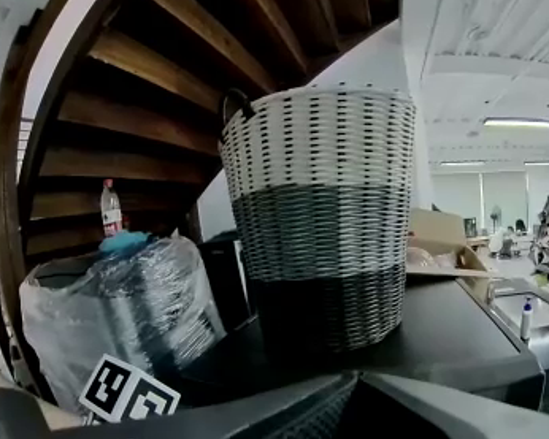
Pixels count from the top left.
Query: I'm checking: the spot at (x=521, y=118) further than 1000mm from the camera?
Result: yes
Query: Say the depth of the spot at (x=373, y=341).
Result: 359mm
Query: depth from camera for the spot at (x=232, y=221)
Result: 2050mm
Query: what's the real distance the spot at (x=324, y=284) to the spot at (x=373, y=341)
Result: 143mm
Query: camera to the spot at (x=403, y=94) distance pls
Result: 302mm
